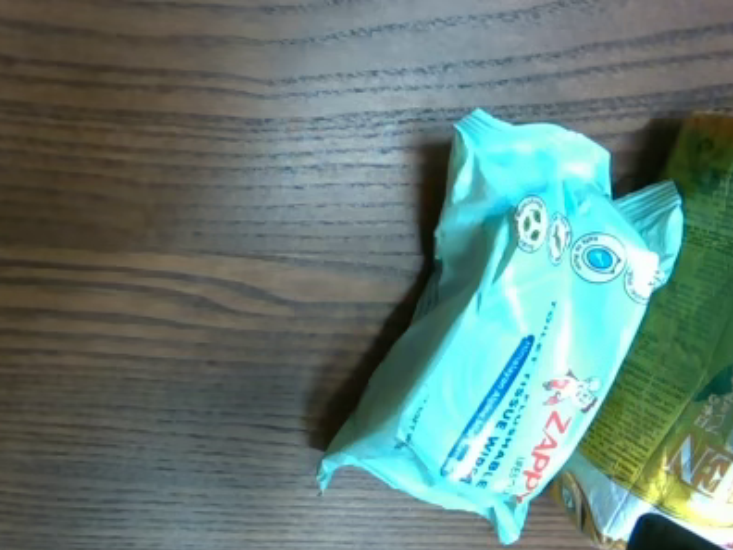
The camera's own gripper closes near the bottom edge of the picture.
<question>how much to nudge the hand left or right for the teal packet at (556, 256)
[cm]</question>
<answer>Around 7.0 centimeters to the right.</answer>
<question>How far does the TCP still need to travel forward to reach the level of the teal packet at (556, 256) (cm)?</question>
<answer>8.2 centimeters ahead.</answer>
